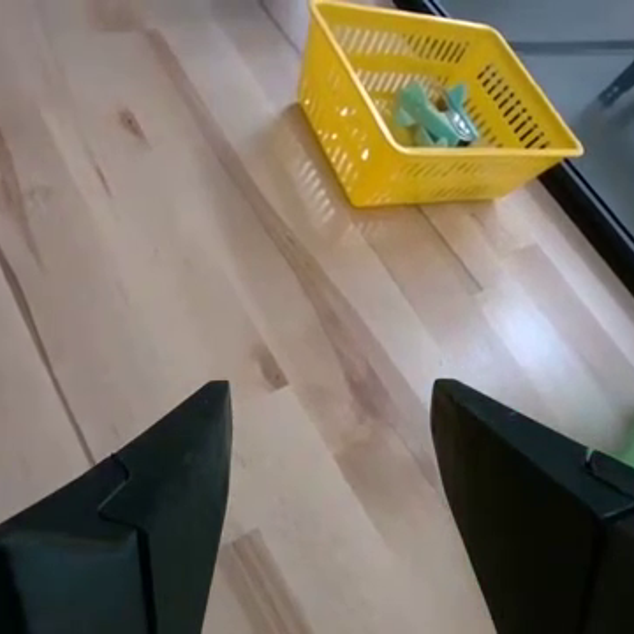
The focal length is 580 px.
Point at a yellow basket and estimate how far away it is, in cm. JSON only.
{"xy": [377, 50], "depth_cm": 35.1}
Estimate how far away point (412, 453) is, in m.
0.25
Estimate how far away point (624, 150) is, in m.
2.66
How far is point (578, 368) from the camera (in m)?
0.33
